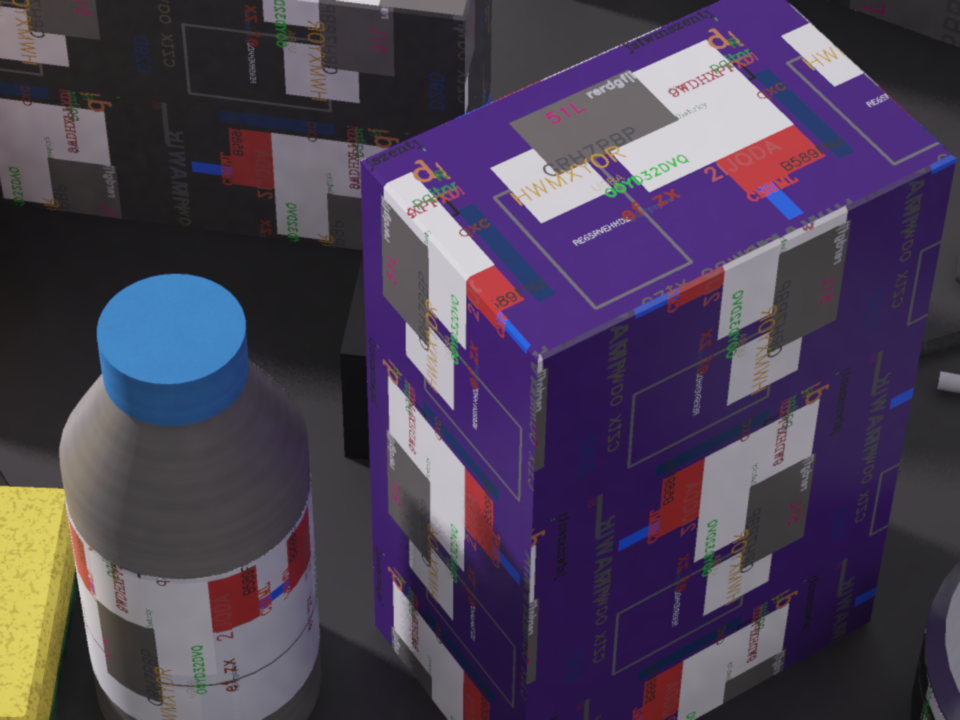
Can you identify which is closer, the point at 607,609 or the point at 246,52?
the point at 607,609

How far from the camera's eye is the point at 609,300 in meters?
0.54

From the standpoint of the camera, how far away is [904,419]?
2.045ft

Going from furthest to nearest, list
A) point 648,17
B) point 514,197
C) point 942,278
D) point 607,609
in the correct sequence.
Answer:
point 648,17, point 942,278, point 607,609, point 514,197

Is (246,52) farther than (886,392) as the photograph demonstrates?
Yes

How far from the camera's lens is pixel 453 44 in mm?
699

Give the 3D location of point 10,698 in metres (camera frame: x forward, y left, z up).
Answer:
(0.635, 0.104, -0.075)

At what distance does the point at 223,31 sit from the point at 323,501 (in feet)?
0.39

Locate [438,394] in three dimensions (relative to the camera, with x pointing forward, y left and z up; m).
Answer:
(0.579, 0.008, -0.007)

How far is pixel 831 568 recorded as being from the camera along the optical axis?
650mm

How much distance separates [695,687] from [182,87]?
0.20 meters

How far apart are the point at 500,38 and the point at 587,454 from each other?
28.0cm

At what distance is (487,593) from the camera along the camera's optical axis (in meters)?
0.60

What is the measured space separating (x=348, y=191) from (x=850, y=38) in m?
0.17

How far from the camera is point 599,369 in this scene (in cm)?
54.1

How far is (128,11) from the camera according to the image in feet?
2.33

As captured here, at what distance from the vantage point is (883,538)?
655mm
